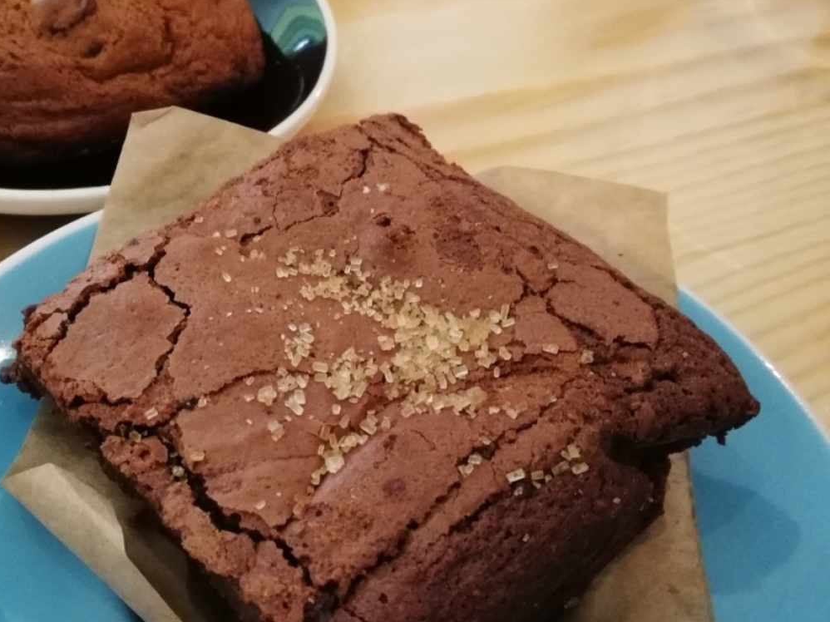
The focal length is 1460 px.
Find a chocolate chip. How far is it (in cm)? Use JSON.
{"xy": [61, 6], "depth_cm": 25.5}
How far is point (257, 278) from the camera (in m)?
0.194
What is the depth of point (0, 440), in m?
0.196
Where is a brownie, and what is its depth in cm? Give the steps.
Pixel: (380, 413)
Edges: (28, 313), (662, 493)
Size in pixels = √((662 - 28)² + (493 - 313)²) = 659 px
True size ≈ 8.3 cm
Distance = focal length · true size / size in pixels = 1460 · 8.3 / 659 = 18.4 cm
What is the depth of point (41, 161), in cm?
25.3
